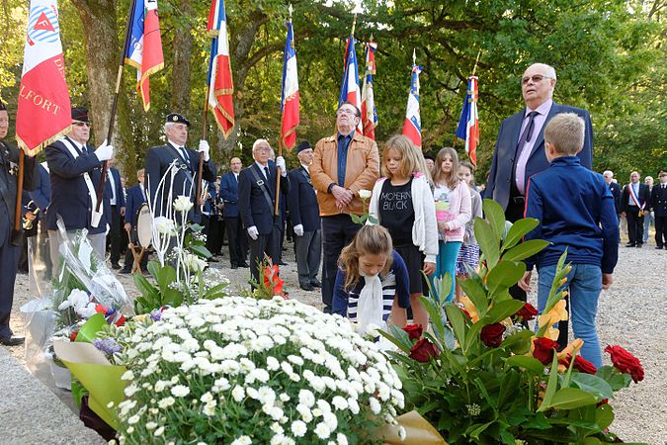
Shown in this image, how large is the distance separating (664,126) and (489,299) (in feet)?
94.8

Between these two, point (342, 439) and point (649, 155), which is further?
point (649, 155)

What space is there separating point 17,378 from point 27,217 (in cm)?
578

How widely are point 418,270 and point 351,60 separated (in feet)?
16.4

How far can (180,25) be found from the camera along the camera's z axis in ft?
34.0

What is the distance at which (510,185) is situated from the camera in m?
4.05

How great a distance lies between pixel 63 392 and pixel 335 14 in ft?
43.0

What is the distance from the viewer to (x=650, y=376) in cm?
459

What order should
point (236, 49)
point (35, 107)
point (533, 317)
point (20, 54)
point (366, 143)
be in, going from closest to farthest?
point (533, 317)
point (35, 107)
point (366, 143)
point (236, 49)
point (20, 54)

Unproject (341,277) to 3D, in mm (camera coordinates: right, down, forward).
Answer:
(54, 376, 3896)

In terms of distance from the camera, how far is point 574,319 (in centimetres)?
344

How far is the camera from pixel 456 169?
244 inches

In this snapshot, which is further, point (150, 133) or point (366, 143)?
point (150, 133)

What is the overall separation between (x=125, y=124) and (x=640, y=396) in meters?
9.85

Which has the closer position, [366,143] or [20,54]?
[366,143]

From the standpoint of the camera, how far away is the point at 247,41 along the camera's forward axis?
47.6 feet

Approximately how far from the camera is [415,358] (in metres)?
1.90

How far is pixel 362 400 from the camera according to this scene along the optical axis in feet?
5.55

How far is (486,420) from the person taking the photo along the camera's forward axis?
1.87 metres

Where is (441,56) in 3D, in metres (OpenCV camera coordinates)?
(2.93, -4.51, 15.48)

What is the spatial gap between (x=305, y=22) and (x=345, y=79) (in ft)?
22.0

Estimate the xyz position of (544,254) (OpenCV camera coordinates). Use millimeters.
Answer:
(1275, 194, 3424)

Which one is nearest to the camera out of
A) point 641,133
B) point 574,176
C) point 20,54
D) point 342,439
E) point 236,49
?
point 342,439
